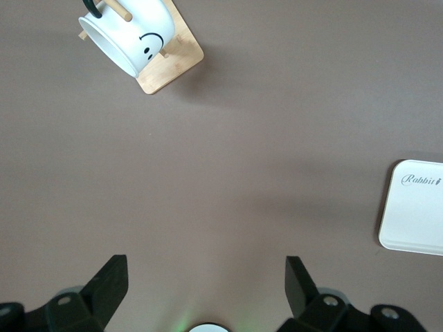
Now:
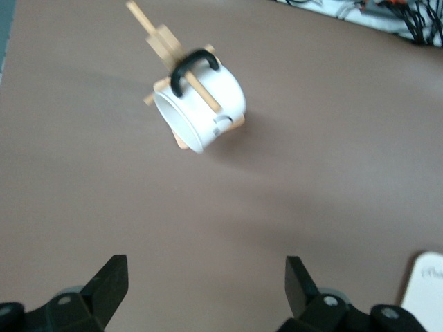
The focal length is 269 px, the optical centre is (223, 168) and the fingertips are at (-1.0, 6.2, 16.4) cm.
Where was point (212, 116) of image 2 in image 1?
[136, 33]
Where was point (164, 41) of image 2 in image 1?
out of view
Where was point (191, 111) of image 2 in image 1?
[113, 31]
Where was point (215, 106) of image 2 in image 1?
[125, 15]
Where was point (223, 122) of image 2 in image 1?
[151, 40]
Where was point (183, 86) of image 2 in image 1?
[101, 6]
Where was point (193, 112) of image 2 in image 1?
[116, 32]
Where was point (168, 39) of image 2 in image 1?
out of view
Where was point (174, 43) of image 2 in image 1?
out of view
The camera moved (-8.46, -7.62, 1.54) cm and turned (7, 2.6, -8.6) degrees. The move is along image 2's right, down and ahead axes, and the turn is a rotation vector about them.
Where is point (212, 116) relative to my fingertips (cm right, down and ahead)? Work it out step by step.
Match in image 1: (136, 33)
Lens distortion: small
With the camera's turn undone = (136, 33) rotated by (-7, -2.6, 8.6) degrees = (146, 59)
Parallax in x = 146 - 212 = -66 px
Pixels from centre = 146 - 223 = -77 px
Depth = (focal length * move right - pixels from centre * move ahead) / parallax = (269 * (-8.46) - (-77) * 1.54) / (-66) = (-2275.74 - (-118.58)) / (-66) = -2157.16 / (-66) = 32.7 cm
Right of the camera = (x - centre x) * depth / focal length = (212 - 223) * 32.7 / 269 = -1.3 cm
Down from the camera = (y - centre y) * depth / focal length = (116 - 168) * 32.7 / 269 = -6.3 cm
Offset = (right, down, depth) - fingertips = (-1.3, -6.3, 32.7) - (-1.0, 6.2, 16.4) = (-0.3, -12.5, 16.3) cm
Between the fingers? no
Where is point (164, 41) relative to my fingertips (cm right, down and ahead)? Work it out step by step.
Match in image 1: out of view, so can't triangulate
Estimated depth ≈ 26.9 cm
Right of the camera = (x - centre x) * depth / focal length = (164 - 223) * 26.9 / 269 = -5.9 cm
Down from the camera = (y - centre y) * depth / focal length = (41 - 168) * 26.9 / 269 = -12.7 cm
Offset = (right, down, depth) - fingertips = (-5.9, -12.7, 26.9) - (-1.0, 6.2, 16.4) = (-4.9, -18.9, 10.5) cm
Between the fingers? no
